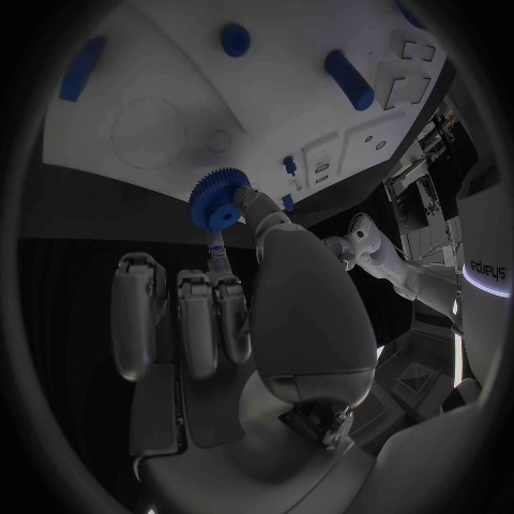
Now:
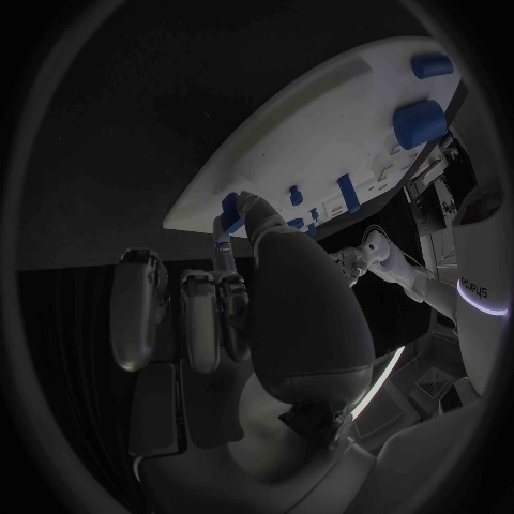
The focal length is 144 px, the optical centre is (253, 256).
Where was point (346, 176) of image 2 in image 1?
[341, 55]
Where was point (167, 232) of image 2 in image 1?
[58, 178]
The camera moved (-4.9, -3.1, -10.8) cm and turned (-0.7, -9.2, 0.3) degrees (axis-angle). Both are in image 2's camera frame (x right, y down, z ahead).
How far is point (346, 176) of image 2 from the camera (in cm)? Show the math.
In image 1: (341, 55)
Lens distortion: too large to triangulate
Estimated depth: about 14.5 cm
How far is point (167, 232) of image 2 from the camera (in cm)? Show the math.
In image 1: (58, 178)
Lens distortion: too large to triangulate
Estimated depth: about 18.3 cm
